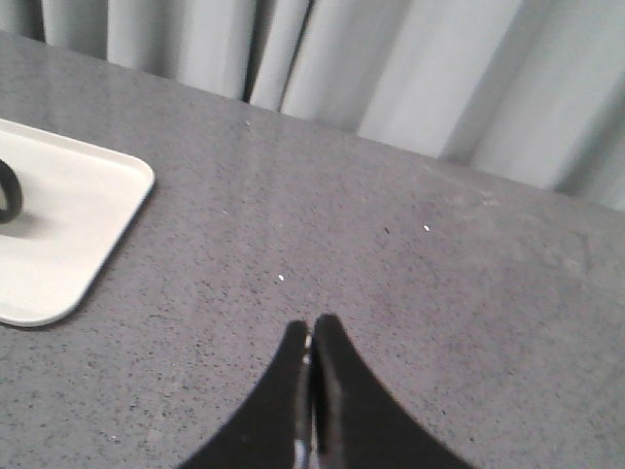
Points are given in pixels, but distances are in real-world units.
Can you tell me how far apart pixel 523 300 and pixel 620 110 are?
0.325 meters

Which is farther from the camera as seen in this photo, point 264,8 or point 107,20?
point 107,20

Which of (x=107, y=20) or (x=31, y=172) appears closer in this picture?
(x=31, y=172)

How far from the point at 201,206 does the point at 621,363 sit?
444 millimetres

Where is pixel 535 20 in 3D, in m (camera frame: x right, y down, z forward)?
(0.270, -0.259, 0.612)

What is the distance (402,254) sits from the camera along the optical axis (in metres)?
0.547

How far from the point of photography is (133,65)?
69.0 centimetres

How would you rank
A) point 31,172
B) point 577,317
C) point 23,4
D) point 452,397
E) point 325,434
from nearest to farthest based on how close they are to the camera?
point 325,434 → point 452,397 → point 31,172 → point 577,317 → point 23,4

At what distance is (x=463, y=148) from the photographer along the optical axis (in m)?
0.732

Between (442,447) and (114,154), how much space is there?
518mm

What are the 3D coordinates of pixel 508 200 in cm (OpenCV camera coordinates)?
(26.1, -4.6, 68.2)

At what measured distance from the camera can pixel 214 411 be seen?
36.6 centimetres

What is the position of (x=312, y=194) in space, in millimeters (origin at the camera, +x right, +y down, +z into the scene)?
(0, -47, 585)

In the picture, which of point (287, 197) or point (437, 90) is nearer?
point (287, 197)

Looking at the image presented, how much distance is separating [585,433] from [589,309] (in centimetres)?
16.3

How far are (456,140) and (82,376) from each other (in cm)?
55.5

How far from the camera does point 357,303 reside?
477 mm

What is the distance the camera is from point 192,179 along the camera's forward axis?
54.7cm

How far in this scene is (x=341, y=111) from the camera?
722mm

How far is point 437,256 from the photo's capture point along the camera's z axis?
558 mm

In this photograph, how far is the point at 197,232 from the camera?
19.32 inches

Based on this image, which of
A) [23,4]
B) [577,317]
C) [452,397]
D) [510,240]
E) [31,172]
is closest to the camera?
[452,397]

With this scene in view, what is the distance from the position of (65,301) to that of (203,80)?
15.71 inches
